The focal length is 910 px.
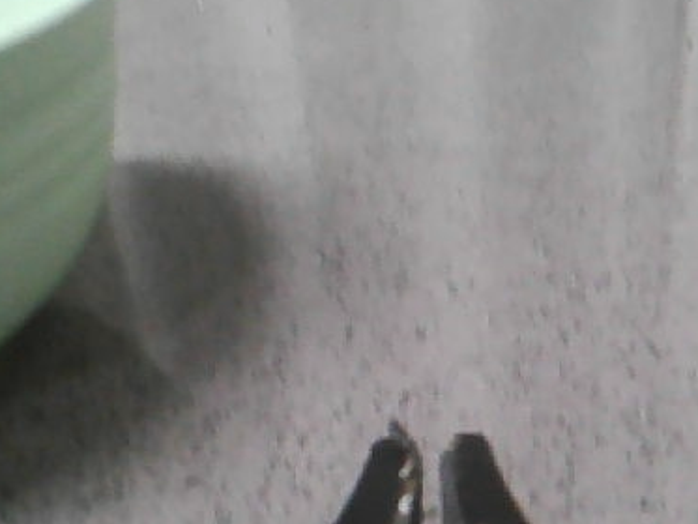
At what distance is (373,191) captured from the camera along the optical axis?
334 mm

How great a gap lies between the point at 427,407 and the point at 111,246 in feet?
0.46

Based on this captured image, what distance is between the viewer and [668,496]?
192 mm

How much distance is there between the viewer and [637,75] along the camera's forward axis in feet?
1.34

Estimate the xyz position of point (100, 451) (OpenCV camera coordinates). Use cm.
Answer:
(-5.9, 4.5, 22.6)

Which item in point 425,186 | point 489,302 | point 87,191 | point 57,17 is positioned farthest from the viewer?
point 425,186

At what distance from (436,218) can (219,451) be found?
0.12 metres

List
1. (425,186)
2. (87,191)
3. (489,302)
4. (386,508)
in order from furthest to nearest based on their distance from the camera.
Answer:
(425,186) → (489,302) → (87,191) → (386,508)

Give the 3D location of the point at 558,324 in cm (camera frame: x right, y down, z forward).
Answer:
(5.8, 1.7, 25.0)

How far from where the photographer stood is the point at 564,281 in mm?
269

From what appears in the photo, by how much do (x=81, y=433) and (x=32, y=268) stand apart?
4.3cm

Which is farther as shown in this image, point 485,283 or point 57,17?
point 485,283

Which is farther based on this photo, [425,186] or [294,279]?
[425,186]

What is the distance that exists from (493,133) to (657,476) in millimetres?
197

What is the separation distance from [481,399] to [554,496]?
0.121 ft

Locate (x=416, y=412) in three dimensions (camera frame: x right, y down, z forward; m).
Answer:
(0.017, 0.037, 0.225)

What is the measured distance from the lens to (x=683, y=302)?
9.93 inches

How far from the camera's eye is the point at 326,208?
32.6 centimetres

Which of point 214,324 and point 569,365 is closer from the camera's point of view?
point 569,365

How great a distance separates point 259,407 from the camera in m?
0.23

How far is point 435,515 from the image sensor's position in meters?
0.10

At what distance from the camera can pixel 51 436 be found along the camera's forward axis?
23.3 centimetres

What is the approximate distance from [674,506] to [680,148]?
185 mm
